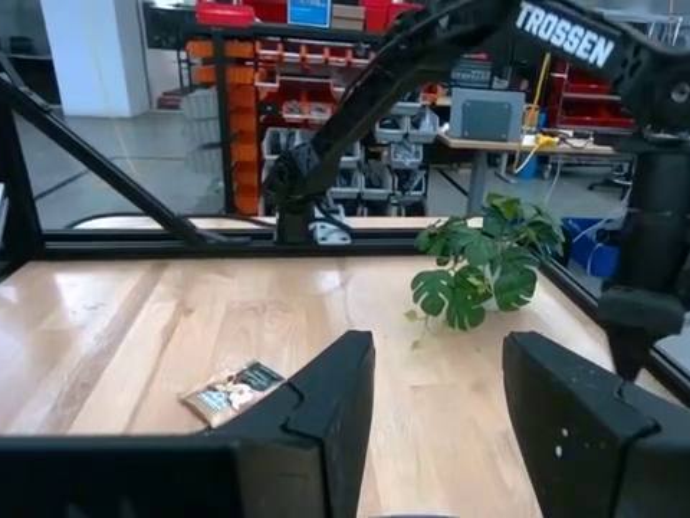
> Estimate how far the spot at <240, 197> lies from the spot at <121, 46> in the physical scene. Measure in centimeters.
271.1 centimeters
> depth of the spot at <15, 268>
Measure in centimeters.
65.5 centimeters
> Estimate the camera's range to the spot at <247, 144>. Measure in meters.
2.690 meters
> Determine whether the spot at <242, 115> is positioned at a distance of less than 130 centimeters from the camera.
no
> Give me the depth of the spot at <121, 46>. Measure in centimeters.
450.0 centimeters
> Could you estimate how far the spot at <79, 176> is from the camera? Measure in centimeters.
372.0 centimeters
